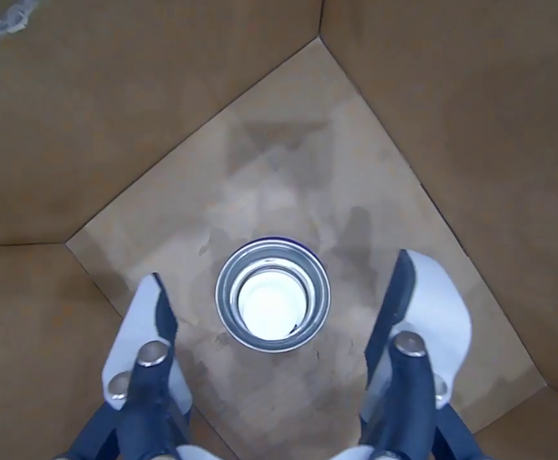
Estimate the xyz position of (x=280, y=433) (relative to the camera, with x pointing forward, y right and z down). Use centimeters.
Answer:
(20.9, 0.0, 14.5)

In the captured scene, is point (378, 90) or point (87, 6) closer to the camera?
point (87, 6)

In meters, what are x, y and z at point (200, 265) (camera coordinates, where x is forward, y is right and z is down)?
(0.208, -0.053, 0.026)

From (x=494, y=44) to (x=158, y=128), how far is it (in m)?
0.15

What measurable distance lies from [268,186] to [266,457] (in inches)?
7.45

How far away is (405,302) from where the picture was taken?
3.55 inches

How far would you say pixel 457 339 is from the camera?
0.260 ft

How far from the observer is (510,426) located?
0.607 feet

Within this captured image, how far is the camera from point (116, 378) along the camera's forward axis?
0.254ft

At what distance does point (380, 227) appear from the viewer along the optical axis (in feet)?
0.65

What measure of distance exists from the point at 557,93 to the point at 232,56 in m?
0.14

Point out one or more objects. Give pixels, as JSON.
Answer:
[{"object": "upright can", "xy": [272, 304]}]

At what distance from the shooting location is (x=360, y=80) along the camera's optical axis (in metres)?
0.18

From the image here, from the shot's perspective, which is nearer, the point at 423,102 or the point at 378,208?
the point at 423,102

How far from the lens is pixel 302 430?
0.681 ft

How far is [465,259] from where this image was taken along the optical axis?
19.5 centimetres

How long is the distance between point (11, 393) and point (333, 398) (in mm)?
178

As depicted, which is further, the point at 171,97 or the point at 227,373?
the point at 227,373
